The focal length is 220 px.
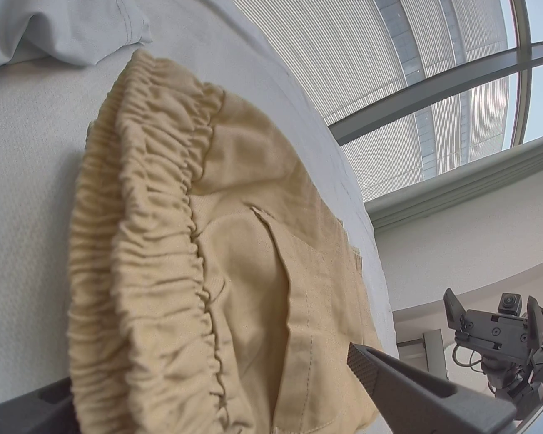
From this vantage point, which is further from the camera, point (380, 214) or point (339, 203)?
point (380, 214)

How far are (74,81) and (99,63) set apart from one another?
2.5 cm

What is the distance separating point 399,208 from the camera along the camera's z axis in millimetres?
1714

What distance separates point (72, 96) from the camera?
7.1cm

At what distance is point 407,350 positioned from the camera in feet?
6.067

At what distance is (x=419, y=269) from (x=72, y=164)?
2171mm

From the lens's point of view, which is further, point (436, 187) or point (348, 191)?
point (436, 187)

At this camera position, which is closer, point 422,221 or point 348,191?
point 348,191

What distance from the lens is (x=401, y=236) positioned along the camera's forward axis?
1852mm

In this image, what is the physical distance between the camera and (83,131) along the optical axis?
7.3cm

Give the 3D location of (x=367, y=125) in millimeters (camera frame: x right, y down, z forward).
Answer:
(604, -580, 1277)

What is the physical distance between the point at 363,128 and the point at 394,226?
103.5 cm

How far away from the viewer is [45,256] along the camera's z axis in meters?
0.047

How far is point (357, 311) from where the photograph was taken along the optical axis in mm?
233

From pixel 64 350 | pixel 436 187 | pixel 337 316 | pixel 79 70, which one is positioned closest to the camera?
pixel 64 350

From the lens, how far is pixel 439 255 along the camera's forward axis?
1619 mm

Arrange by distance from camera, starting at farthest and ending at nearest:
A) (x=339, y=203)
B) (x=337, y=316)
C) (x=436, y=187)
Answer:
(x=436, y=187), (x=339, y=203), (x=337, y=316)

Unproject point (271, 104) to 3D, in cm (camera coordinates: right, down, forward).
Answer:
(0.3, -17.7, 32.4)

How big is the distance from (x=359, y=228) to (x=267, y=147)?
0.640m

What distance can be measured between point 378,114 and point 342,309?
1414 mm

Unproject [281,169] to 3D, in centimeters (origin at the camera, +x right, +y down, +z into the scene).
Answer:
(0.6, -2.9, 13.2)

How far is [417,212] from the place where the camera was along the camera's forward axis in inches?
68.78

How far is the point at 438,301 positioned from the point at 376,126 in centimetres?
148.7
